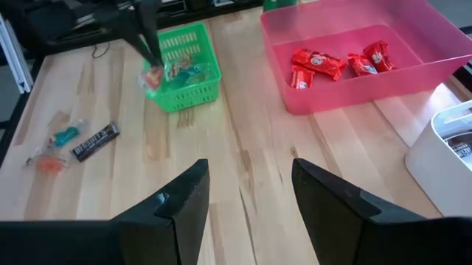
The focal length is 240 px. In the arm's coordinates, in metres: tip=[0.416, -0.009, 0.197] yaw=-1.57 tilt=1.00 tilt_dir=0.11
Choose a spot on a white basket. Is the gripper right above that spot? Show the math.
White basket: pixel (441, 172)
Spot straight below the gripper: (271, 251)
Error right in the picture ≈ 0.179 m
Error up in the picture ≈ 0.061 m
Picture right, in the arm's axes = (cos(yaw), sin(yaw)) = (cos(-1.57), sin(-1.57)) = (0.001, -1.000)
Picture up, in the arm's axes = (-sin(yaw), cos(yaw)) = (1.000, 0.001)
Move = error right × picture right + error up × picture up = 0.179 × (0.001, -1.000) + 0.061 × (1.000, 0.001) = (0.061, -0.179) m
Target = tip + move = (0.416, -0.009) + (0.061, -0.179) = (0.477, -0.188) m
Distance to move = √(0.061² + (-0.179)²) = 0.189 m
Lined up (within 0.02 m)? 0.189 ≥ 0.02, so no
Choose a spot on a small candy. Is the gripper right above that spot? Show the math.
Small candy: pixel (363, 67)
Spot straight below the gripper: (271, 251)
Error right in the picture ≈ 0.164 m
Error up in the picture ≈ 0.253 m
Picture right, in the arm's axes = (cos(yaw), sin(yaw)) = (cos(-1.57), sin(-1.57)) = (0.001, -1.000)
Picture up, in the arm's axes = (-sin(yaw), cos(yaw)) = (1.000, 0.001)
Move = error right × picture right + error up × picture up = 0.164 × (0.001, -1.000) + 0.253 × (1.000, 0.001) = (0.253, -0.164) m
Target = tip + move = (0.416, -0.009) + (0.253, -0.164) = (0.669, -0.173) m
Distance to move = √(0.253² + (-0.164)²) = 0.302 m
Lined up (within 0.02 m)? 0.302 ≥ 0.02, so no
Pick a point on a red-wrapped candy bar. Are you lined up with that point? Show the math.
Red-wrapped candy bar: pixel (318, 62)
Spot straight below the gripper: (271, 251)
Error right in the picture ≈ 0.100 m
Error up in the picture ≈ 0.273 m
Picture right, in the arm's axes = (cos(yaw), sin(yaw)) = (cos(-1.57), sin(-1.57)) = (0.001, -1.000)
Picture up, in the arm's axes = (-sin(yaw), cos(yaw)) = (1.000, 0.001)
Move = error right × picture right + error up × picture up = 0.100 × (0.001, -1.000) + 0.273 × (1.000, 0.001) = (0.273, -0.100) m
Target = tip + move = (0.416, -0.009) + (0.273, -0.100) = (0.689, -0.109) m
Distance to move = √(0.273² + (-0.100)²) = 0.291 m
Lined up (within 0.02 m)? 0.291 ≥ 0.02, so no
